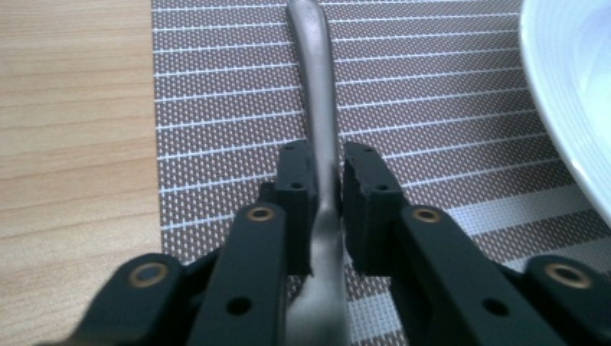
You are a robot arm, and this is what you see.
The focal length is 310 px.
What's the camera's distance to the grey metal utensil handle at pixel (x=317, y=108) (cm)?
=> From where the picture was taken, the grey metal utensil handle at pixel (x=317, y=108) is about 11.2 centimeters away.
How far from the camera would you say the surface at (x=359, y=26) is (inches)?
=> Along the camera's viewing axis, the surface at (x=359, y=26) is 6.0 inches out.
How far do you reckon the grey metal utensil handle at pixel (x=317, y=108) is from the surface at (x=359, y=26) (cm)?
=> Taking depth into account, the grey metal utensil handle at pixel (x=317, y=108) and the surface at (x=359, y=26) are 6.9 centimeters apart.
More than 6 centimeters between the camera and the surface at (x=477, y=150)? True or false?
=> true
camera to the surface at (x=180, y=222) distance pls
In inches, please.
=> Relative to the camera, the surface at (x=180, y=222) sits at a depth of 4.0 inches.
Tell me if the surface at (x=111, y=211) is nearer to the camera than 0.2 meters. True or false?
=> true
